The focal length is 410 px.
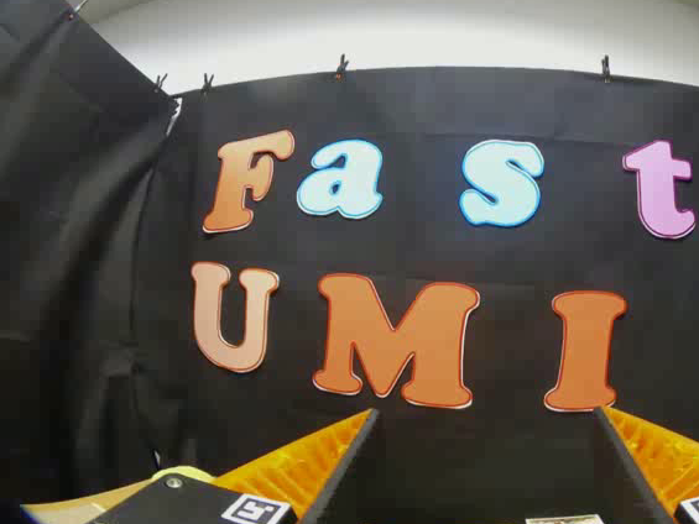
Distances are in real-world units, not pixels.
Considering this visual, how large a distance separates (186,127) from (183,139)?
55 millimetres

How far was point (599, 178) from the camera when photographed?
0.803 metres

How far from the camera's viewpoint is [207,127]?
129.4 centimetres

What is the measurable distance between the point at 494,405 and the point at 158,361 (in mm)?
981

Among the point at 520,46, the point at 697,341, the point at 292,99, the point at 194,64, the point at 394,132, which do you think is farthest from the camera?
the point at 194,64

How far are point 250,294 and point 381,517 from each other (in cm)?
70.2

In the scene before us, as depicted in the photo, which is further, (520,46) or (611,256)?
(520,46)

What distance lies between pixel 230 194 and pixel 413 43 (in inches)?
49.18

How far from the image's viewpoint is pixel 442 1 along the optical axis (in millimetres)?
1706

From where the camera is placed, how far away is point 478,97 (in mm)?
969

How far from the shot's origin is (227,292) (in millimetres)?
1082

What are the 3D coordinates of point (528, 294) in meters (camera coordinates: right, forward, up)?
(0.376, 0.799, -0.084)

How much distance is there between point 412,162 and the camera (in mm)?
972

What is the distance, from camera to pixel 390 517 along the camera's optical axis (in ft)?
2.561

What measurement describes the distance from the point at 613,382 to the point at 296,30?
7.413ft

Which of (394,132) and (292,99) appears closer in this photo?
(394,132)

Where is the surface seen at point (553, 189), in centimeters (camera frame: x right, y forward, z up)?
(46.3, 83.6, 19.5)

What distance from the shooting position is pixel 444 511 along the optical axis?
745 mm

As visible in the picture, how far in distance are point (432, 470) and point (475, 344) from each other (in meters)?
0.349

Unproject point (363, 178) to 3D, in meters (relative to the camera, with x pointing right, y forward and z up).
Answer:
(0.028, 1.007, 0.238)

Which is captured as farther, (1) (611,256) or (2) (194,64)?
(2) (194,64)

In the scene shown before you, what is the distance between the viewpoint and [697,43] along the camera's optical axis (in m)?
1.331

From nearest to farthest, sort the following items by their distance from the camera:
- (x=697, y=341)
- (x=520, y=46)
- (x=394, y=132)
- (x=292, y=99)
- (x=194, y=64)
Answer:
(x=697, y=341) < (x=394, y=132) < (x=292, y=99) < (x=520, y=46) < (x=194, y=64)
